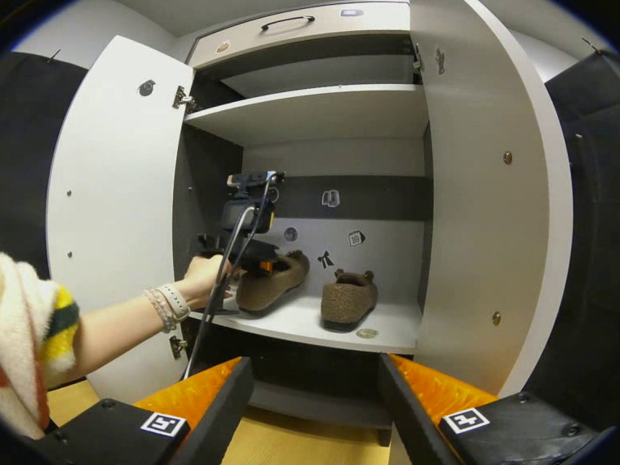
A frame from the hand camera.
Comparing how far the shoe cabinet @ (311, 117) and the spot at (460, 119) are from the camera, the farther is the shoe cabinet @ (311, 117).
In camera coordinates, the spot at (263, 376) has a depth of 481 millimeters.
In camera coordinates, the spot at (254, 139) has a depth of 655 millimeters.
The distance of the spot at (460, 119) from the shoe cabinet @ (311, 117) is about 376 millimeters.
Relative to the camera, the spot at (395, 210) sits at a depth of 616 millimeters.
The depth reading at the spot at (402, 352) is 331 millimeters.
